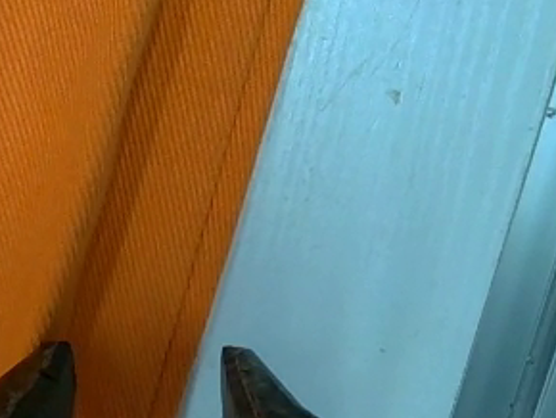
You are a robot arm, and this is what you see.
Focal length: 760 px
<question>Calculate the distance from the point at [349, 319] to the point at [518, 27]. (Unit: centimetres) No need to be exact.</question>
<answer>7 cm</answer>
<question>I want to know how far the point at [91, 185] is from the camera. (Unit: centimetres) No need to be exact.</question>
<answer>15 cm</answer>
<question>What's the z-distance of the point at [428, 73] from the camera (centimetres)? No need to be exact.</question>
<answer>17 cm</answer>
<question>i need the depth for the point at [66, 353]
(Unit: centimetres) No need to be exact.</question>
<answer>14 cm</answer>
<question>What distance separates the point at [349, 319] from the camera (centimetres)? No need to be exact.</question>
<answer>17 cm</answer>
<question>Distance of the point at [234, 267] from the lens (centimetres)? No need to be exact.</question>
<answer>16 cm</answer>
